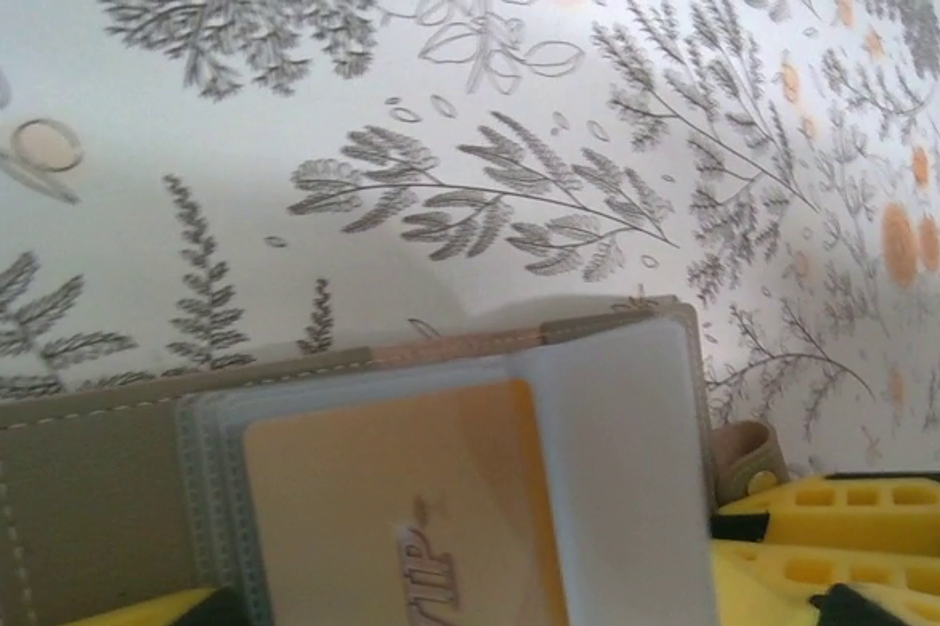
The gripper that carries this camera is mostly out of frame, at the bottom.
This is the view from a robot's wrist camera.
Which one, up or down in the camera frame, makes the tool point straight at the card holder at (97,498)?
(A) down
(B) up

(B)

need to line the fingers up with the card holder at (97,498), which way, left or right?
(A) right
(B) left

(B)

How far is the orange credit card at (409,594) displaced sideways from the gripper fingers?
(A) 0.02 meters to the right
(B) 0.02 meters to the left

(B)

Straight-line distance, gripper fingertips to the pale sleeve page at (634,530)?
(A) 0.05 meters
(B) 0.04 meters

(A)

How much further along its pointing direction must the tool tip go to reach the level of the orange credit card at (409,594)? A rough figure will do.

0.01 meters

